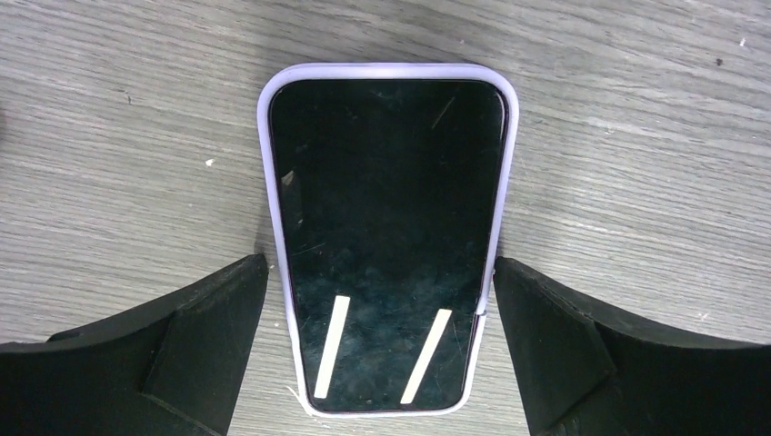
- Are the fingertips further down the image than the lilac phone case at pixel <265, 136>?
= yes
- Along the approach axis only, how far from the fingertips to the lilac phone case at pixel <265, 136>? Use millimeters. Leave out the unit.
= 12
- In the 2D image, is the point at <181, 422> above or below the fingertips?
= below
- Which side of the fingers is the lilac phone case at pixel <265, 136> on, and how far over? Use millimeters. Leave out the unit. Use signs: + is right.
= -33
